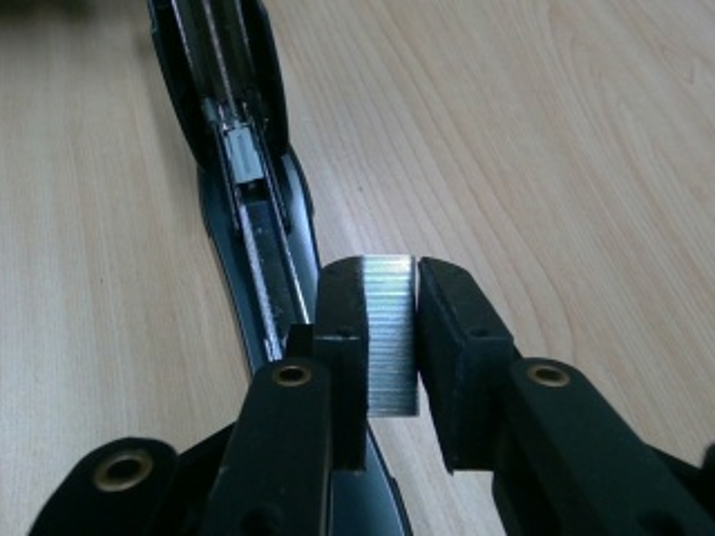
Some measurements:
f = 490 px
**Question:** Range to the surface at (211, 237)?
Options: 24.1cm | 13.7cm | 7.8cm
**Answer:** 24.1cm

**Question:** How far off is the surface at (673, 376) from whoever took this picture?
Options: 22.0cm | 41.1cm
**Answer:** 22.0cm

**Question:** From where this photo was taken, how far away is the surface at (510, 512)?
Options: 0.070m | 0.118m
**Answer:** 0.070m

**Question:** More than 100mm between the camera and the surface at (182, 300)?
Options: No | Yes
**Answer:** Yes

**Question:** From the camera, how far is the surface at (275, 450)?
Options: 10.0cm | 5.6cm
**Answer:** 5.6cm

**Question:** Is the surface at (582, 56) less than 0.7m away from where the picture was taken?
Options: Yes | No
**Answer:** Yes

